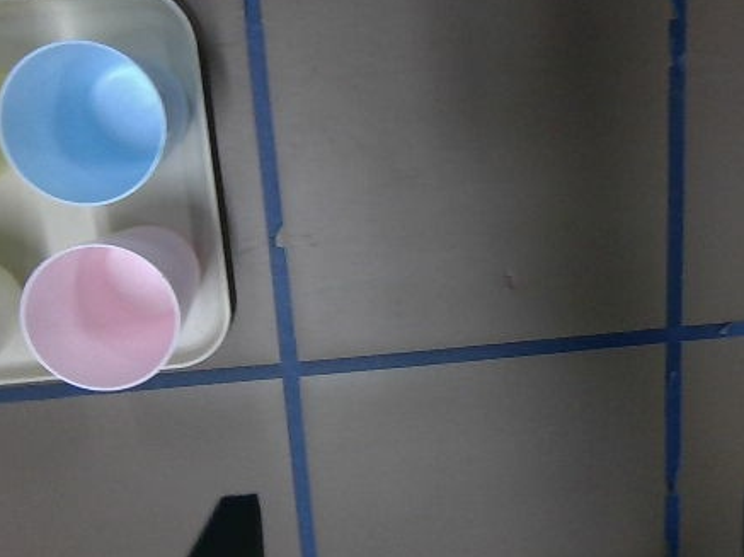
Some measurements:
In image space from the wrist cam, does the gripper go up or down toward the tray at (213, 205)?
up
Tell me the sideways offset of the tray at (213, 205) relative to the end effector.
left 0.143 m
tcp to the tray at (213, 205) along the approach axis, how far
approx. 0.299 m
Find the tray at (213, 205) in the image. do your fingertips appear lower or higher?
lower
